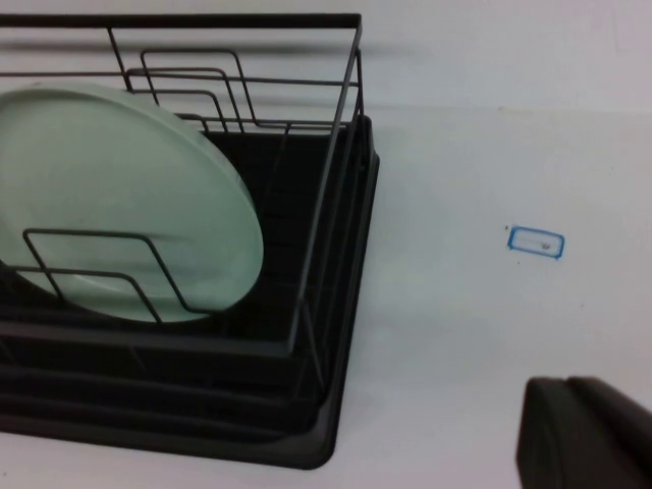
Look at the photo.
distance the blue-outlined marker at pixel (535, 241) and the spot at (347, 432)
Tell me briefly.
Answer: 0.204 metres or so.
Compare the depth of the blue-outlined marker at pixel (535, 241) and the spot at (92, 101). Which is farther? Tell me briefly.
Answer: The blue-outlined marker at pixel (535, 241), I'd say.
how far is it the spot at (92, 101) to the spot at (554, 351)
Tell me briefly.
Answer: Just about 0.316 metres.
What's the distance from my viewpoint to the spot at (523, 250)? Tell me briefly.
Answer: About 0.457 metres.
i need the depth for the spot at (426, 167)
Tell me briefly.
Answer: Somewhere near 0.520 metres.
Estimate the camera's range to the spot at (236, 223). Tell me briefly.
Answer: It's 0.357 metres away.
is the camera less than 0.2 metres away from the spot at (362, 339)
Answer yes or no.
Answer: no
